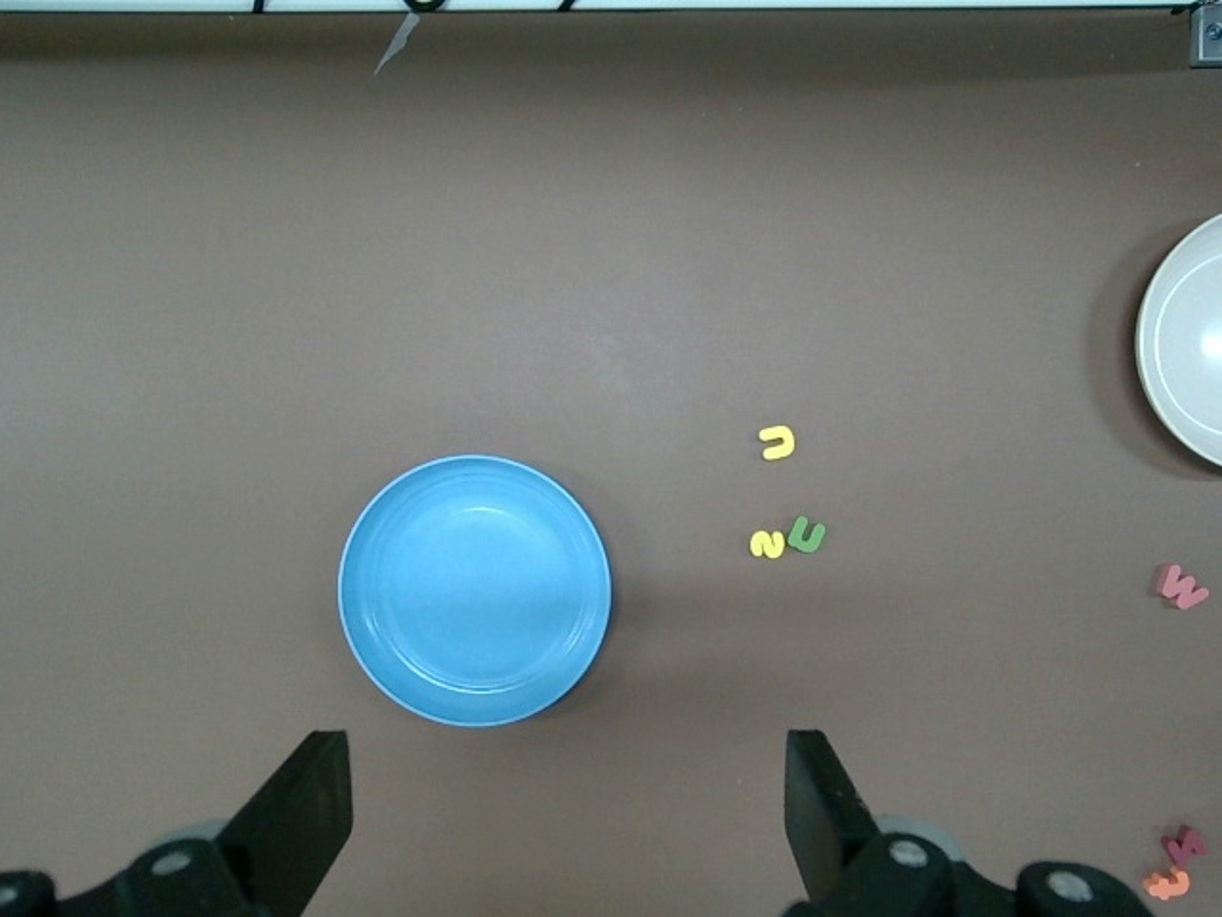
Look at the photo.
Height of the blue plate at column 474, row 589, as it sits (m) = 0.02
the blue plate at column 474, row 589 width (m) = 0.20
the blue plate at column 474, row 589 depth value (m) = 0.56
